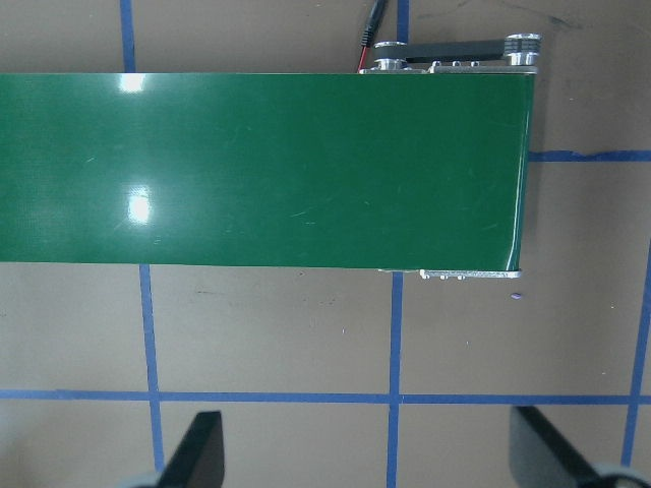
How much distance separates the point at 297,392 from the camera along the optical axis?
0.48 metres

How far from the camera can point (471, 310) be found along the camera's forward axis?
0.46 meters

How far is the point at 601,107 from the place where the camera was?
1.372 ft

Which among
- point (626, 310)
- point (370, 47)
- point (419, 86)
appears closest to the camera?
point (419, 86)

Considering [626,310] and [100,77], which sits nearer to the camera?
[100,77]

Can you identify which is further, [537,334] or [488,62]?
[537,334]

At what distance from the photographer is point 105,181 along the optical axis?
374mm

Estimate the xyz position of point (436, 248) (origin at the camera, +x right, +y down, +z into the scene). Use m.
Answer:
(0.085, 0.004, 0.373)

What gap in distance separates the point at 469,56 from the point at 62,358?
1.566ft

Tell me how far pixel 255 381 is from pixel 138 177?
23.5 centimetres

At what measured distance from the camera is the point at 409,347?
0.47 m

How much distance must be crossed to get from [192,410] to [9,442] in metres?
0.21

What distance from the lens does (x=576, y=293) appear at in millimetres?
454

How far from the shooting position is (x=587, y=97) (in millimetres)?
417

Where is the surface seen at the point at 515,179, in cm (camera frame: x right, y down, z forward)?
(14.3, -4.9, 36.3)

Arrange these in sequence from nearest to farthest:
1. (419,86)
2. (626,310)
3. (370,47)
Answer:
(419,86)
(370,47)
(626,310)

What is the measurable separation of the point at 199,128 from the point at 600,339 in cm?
42.3

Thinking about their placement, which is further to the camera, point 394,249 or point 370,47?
point 370,47

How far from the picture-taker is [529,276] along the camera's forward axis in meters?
0.45

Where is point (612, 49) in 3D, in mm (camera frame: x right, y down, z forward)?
(247, -169, 408)

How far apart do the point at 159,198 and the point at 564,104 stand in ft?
1.18

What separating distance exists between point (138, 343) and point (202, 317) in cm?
7.2

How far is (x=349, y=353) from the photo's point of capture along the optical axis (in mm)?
472
